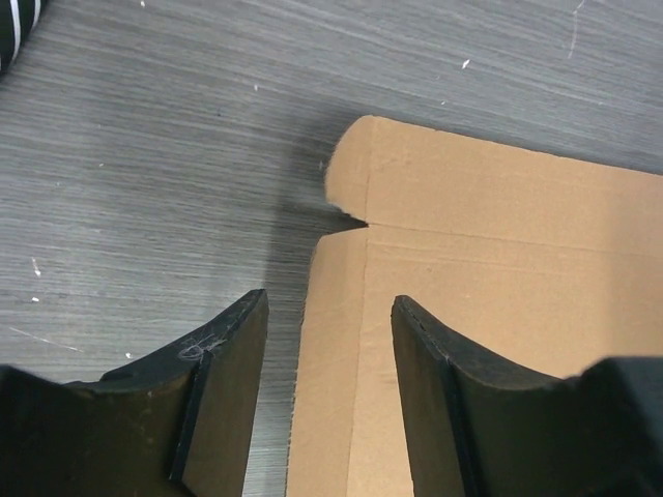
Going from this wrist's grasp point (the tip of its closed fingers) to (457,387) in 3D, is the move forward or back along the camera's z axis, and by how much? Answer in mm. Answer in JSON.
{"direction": "back", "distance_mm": 77}

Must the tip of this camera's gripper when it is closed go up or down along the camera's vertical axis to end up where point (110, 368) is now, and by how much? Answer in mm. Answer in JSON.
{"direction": "down", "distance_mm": 50}

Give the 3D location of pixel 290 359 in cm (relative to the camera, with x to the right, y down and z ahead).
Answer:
(-2.6, 7.0, 25.8)

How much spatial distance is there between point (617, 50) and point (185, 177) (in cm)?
30.1

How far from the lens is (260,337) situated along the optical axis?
0.138 meters

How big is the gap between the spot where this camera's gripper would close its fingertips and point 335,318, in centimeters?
10.9

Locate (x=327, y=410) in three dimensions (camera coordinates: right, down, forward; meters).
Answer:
(-0.003, 0.102, 0.258)

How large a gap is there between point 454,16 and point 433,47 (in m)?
0.023

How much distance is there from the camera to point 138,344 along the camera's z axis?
23.1cm

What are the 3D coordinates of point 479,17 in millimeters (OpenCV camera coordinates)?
(91, -144, 247)

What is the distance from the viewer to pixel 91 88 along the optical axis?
0.658 ft

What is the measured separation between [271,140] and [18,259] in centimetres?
14.6

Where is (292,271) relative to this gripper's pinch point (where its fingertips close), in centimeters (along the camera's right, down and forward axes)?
(-2.2, -0.4, 9.8)

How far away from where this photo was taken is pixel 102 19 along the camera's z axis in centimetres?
19.6

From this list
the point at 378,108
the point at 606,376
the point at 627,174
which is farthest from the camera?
the point at 627,174

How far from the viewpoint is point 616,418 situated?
1.46 inches

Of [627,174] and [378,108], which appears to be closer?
[378,108]

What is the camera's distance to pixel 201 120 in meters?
0.217

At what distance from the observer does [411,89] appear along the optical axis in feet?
0.803

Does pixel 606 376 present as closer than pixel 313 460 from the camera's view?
Yes

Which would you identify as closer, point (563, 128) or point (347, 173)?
point (347, 173)

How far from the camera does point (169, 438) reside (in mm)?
62

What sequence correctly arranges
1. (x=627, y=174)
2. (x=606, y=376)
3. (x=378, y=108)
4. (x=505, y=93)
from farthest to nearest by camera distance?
(x=627, y=174) → (x=505, y=93) → (x=378, y=108) → (x=606, y=376)

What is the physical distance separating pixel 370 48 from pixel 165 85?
0.380ft

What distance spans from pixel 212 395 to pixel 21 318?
0.189 metres

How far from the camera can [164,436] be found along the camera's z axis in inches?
2.38

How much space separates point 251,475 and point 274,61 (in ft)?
0.847
